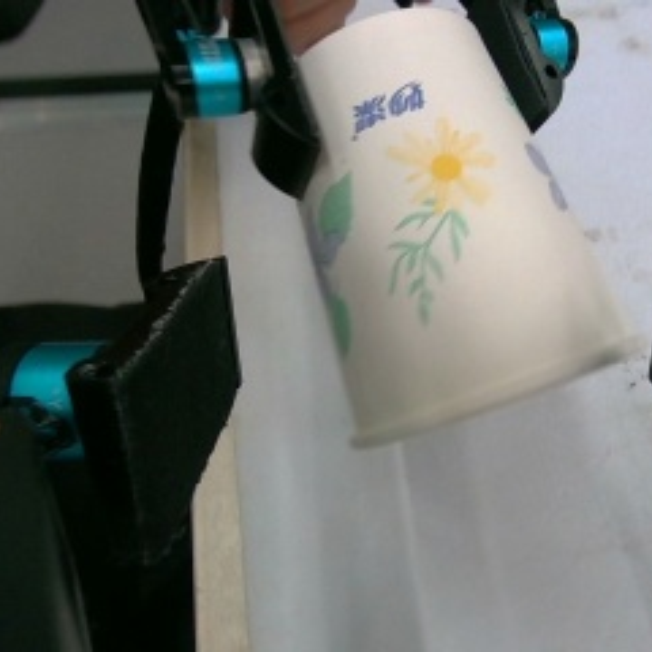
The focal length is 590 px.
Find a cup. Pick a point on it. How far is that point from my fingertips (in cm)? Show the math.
Where the fingertips would meet: at (445, 359), depth ≈ 11.2 cm
Cup: at (449, 232), depth ≈ 11.3 cm
Forward = object depth - fingertip depth = 11.3 - 11.2 = 0.1 cm
Right of the fingertips ≈ 0.1 cm
Down from the fingertips ≈ -2.4 cm
Straight-line distance = √(forward² + right² + down²) = √(0.1² + 0.1² + (-2.4)²) = 2.4 cm
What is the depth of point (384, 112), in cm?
12.1
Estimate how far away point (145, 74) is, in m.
1.38
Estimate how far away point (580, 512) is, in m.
0.19
